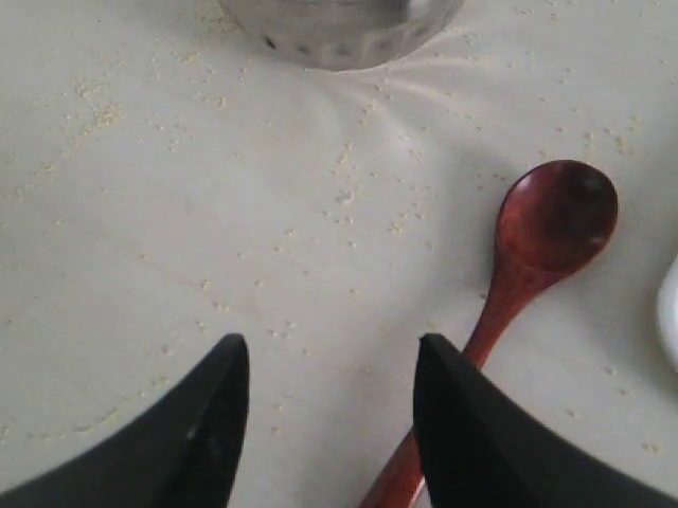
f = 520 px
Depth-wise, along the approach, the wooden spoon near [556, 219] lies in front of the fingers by 3.8 inches.
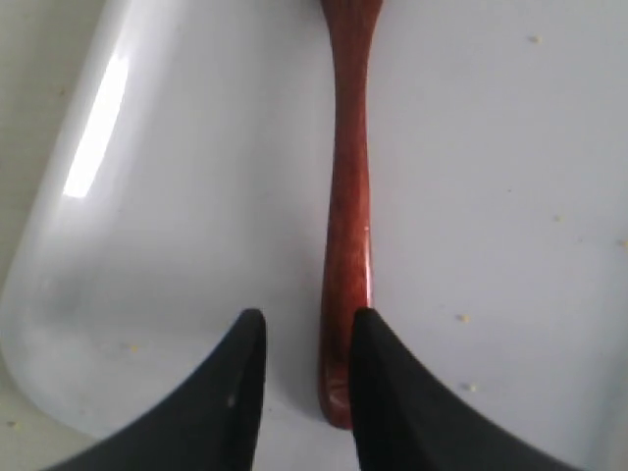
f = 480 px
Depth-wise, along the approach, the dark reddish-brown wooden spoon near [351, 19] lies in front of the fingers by 2.3 inches.
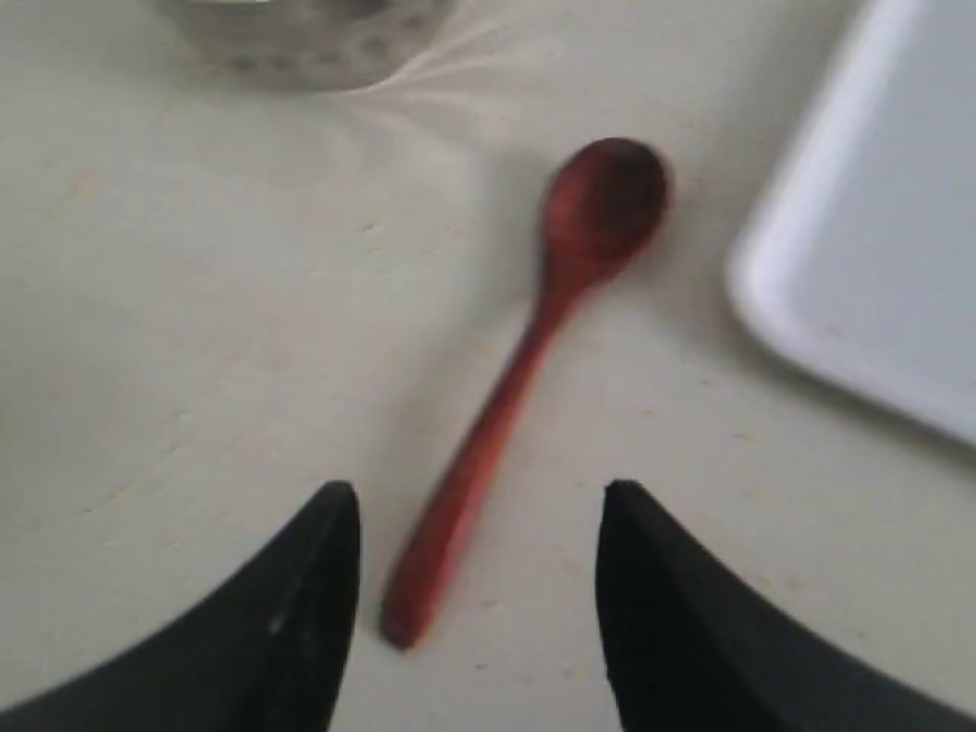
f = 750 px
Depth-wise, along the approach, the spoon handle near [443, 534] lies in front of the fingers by 2.9 inches.
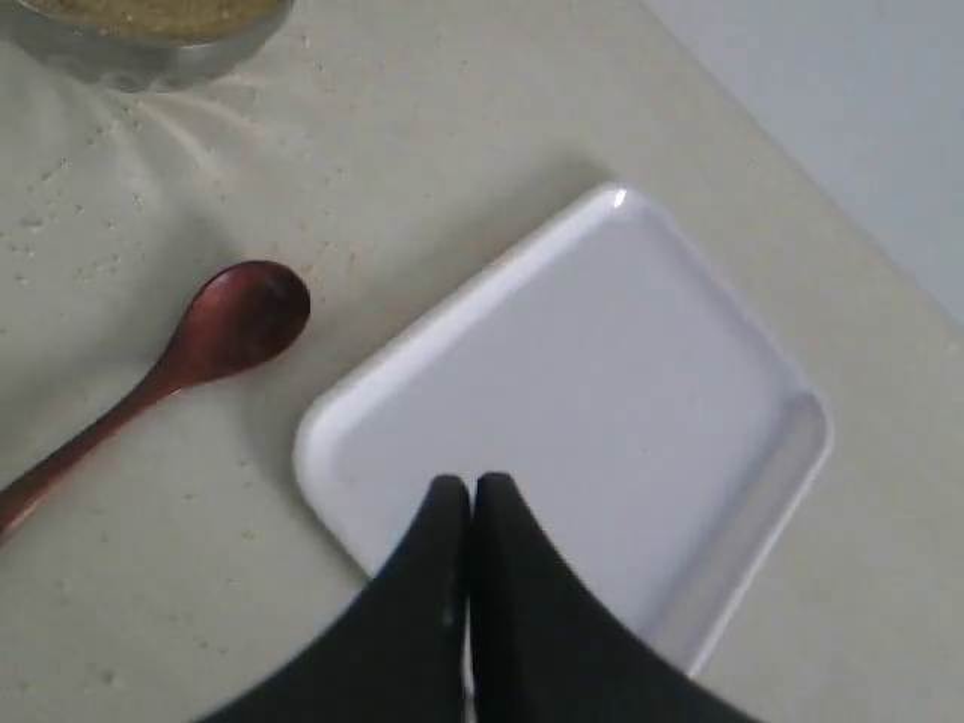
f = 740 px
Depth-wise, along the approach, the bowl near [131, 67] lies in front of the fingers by 7.3 inches.
